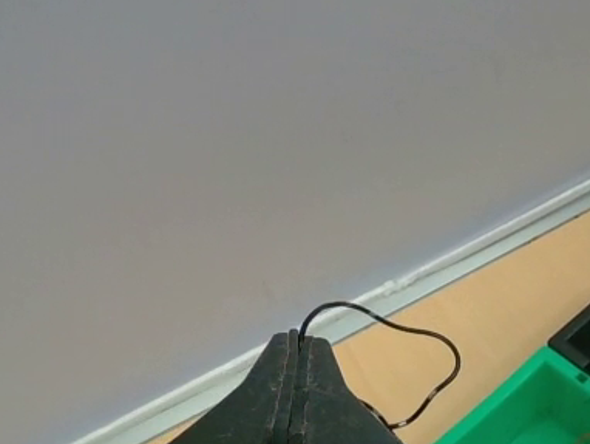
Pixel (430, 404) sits 19.0 inches from the camera.
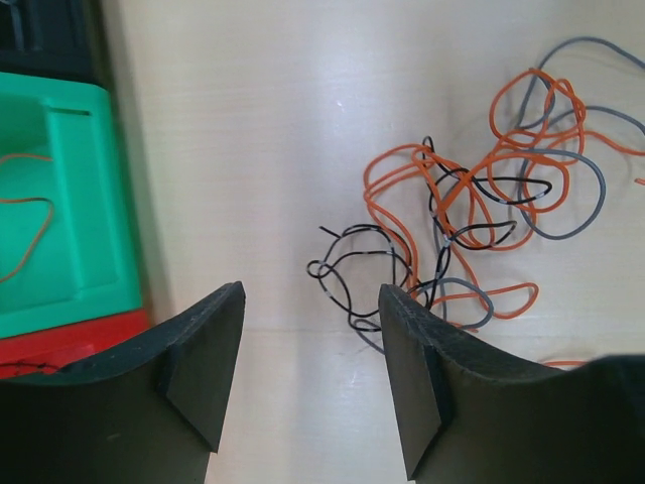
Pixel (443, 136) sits 8.1 inches from the camera.
